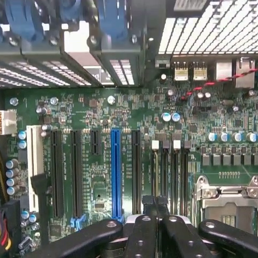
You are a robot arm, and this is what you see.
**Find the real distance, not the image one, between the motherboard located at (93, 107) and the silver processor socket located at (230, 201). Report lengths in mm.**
169 millimetres.

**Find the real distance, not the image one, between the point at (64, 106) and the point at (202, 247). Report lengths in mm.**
186 millimetres.

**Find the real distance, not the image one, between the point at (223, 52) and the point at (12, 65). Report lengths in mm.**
155 millimetres.

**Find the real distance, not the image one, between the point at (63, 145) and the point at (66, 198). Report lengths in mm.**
55 millimetres.

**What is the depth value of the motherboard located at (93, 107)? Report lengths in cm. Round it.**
22 centimetres.

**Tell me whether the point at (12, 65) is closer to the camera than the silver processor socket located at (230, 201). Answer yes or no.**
Yes.

